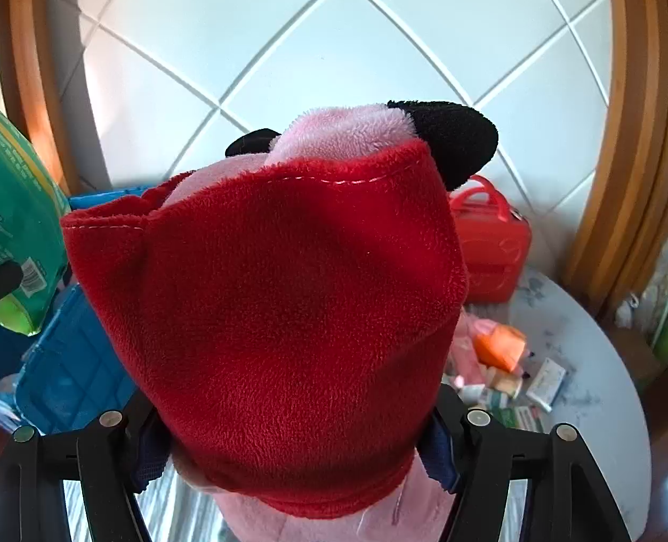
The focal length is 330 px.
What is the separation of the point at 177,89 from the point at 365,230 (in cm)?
76.8

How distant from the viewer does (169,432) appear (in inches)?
3.21

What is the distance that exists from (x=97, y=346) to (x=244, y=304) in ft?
1.40

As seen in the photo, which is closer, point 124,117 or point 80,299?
point 80,299

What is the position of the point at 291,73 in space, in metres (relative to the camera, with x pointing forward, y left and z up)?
(0.611, 0.081, 0.426)

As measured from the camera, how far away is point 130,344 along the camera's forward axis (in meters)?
0.06

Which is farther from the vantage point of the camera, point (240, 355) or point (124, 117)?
point (124, 117)

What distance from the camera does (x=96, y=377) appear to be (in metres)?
0.34

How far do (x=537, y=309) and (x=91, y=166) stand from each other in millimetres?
1266

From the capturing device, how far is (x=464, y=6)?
51.2 cm

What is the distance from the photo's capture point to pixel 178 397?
0.211ft

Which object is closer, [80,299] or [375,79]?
[80,299]

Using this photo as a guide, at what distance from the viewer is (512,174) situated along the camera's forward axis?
76.6 centimetres

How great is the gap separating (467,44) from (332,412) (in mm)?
801

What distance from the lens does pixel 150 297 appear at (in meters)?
0.06

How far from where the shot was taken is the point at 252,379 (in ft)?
0.21

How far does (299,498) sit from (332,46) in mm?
739

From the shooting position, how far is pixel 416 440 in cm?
8.7

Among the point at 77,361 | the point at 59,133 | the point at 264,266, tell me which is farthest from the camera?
the point at 59,133

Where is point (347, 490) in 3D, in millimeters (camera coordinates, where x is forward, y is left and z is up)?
(80, -6, -64)

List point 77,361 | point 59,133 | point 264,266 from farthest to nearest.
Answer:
point 59,133
point 77,361
point 264,266

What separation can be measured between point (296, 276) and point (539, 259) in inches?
43.92

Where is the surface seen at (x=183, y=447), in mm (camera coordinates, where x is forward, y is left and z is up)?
(77, 42, -52)
